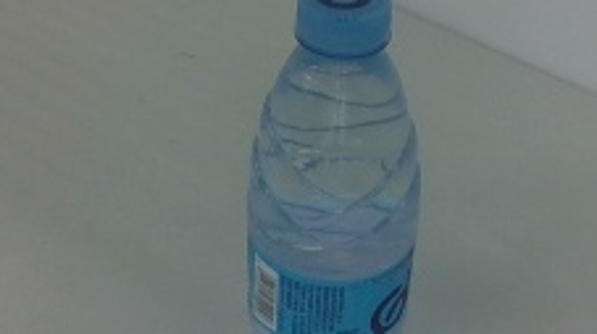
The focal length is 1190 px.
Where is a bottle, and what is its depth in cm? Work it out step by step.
Position in the image: (332, 174)
Endpoints: (251, 177), (419, 177)
Span in the image = 419 - 251 = 168 px
True span ≈ 6.1 cm
Depth = focal length × true span / span in the image = 1190 × 6.1 / 168 = 43.2 cm
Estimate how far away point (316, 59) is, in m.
0.39
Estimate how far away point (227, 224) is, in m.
0.55
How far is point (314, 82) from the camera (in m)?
0.40
